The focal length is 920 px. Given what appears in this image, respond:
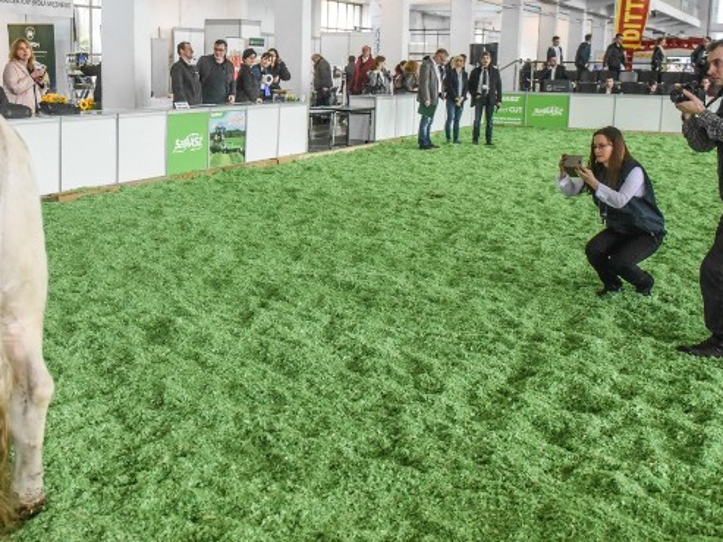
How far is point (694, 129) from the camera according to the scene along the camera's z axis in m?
5.23

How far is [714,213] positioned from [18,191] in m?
9.17

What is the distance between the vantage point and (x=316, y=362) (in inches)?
193

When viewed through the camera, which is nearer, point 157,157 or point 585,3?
point 157,157

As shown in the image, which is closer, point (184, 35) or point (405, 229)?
point (405, 229)

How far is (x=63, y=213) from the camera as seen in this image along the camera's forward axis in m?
9.01

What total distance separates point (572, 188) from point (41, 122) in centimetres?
602

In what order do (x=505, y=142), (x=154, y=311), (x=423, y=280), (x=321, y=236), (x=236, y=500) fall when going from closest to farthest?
1. (x=236, y=500)
2. (x=154, y=311)
3. (x=423, y=280)
4. (x=321, y=236)
5. (x=505, y=142)

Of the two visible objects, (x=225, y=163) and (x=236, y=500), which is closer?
(x=236, y=500)

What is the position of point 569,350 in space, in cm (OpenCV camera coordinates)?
(117, 45, 537)

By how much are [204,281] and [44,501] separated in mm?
3488

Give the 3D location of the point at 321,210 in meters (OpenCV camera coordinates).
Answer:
(-0.43, -0.65, 9.90)

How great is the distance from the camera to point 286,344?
17.0 ft

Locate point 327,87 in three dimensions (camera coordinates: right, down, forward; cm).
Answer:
(-74, -401, 1999)

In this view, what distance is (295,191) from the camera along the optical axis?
439 inches

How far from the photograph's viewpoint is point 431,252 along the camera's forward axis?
790 centimetres

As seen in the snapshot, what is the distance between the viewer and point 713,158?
15582mm

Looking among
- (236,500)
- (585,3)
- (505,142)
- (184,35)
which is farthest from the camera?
(585,3)

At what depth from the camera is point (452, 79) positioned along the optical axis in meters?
17.0

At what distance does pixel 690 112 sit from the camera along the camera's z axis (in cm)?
510

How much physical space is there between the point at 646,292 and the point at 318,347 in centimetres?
268

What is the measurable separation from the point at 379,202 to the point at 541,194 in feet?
7.42

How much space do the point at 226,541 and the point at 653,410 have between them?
2319 mm
